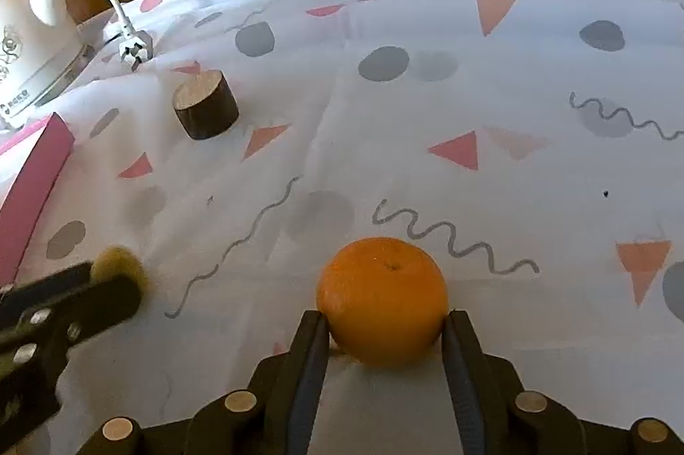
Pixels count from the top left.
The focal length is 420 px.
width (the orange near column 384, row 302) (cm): 4
